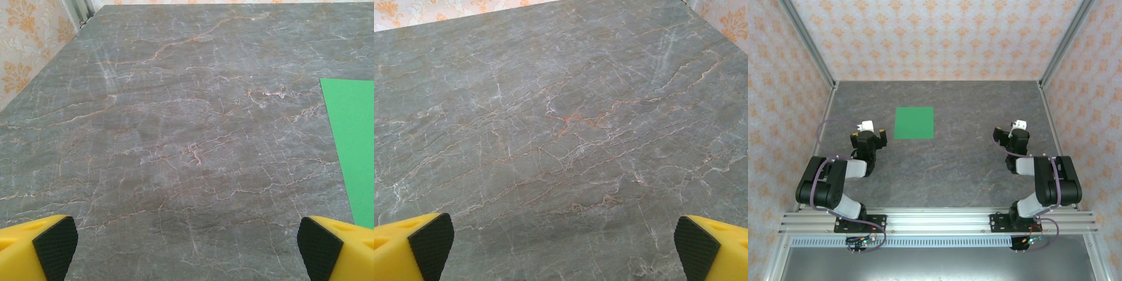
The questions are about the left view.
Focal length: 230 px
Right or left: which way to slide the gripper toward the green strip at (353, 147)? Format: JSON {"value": "right"}
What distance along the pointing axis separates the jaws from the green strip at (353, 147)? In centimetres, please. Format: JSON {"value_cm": 9.6}
